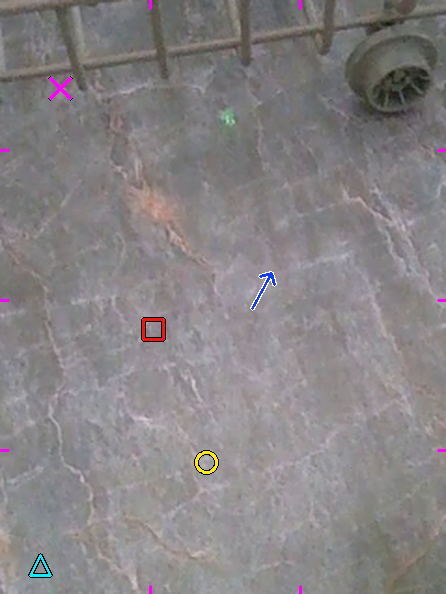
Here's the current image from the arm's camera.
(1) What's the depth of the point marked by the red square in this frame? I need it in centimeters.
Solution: 25.3 centimetres
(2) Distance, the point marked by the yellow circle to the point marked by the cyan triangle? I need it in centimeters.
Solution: 5.5 centimetres
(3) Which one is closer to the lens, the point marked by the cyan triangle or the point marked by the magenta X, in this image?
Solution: the point marked by the cyan triangle
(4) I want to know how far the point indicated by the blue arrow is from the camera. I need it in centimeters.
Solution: 26.0 centimetres
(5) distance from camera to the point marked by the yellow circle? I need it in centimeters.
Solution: 23.1 centimetres
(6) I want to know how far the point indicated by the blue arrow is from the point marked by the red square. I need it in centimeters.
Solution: 4.5 centimetres
